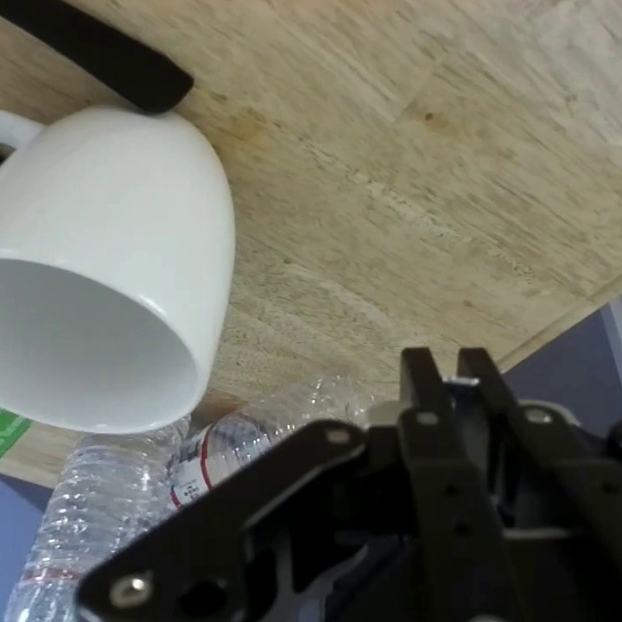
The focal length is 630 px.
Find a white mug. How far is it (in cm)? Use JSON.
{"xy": [64, 296], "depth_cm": 25.3}
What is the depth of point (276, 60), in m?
0.240
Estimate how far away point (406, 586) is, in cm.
8.6
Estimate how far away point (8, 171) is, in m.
0.204
